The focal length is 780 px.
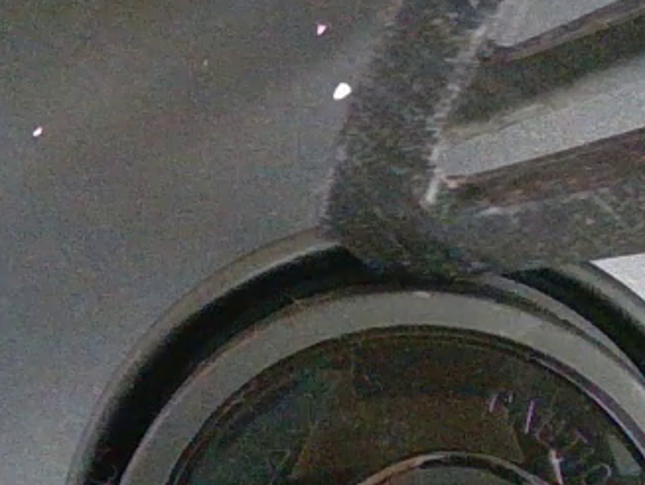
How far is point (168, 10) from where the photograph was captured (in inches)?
8.36

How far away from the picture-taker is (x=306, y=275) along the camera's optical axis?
0.10 m

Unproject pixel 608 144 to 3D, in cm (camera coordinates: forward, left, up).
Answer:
(7.7, -2.9, 1.0)

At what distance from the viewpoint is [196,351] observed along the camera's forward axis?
0.10 meters

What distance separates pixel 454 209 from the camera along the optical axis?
81mm

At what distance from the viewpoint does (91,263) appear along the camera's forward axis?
8.30 inches

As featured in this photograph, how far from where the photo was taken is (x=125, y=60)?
21.3cm

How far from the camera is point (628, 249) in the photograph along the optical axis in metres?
0.07

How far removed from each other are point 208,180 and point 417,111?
0.14 metres

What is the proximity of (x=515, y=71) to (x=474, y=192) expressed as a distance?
4.2cm

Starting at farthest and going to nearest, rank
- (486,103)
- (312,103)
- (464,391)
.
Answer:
1. (312,103)
2. (486,103)
3. (464,391)

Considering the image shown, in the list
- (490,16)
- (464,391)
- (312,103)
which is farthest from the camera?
(312,103)

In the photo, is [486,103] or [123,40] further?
[123,40]

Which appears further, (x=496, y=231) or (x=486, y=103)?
(x=486, y=103)

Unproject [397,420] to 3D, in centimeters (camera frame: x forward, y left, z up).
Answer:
(8.6, -0.8, -2.0)

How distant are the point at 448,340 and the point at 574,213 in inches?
0.78

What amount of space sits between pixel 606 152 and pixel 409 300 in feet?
0.08

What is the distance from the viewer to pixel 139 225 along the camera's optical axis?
0.690 ft

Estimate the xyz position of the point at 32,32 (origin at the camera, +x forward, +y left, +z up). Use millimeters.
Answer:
(215, 75, 55)

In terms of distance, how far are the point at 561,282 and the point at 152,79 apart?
0.484 ft

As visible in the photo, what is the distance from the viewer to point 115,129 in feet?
0.69

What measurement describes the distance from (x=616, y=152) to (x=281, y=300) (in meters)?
0.04

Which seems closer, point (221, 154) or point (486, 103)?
point (486, 103)
